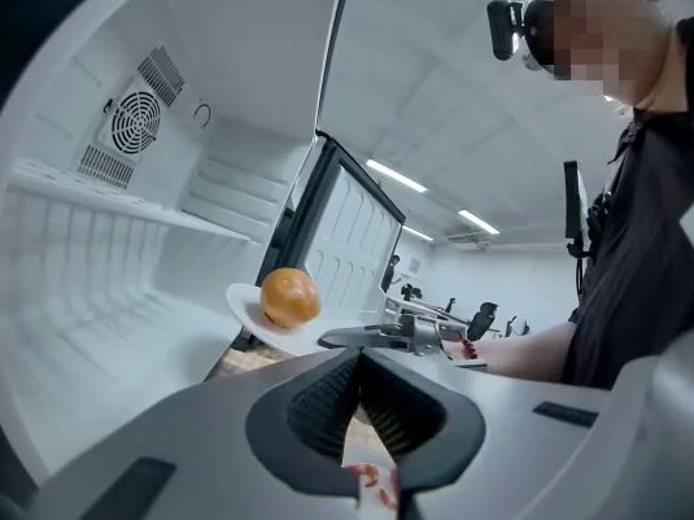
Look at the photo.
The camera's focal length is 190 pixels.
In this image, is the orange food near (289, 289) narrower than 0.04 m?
no
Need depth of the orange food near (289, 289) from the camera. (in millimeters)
roughly 211 mm
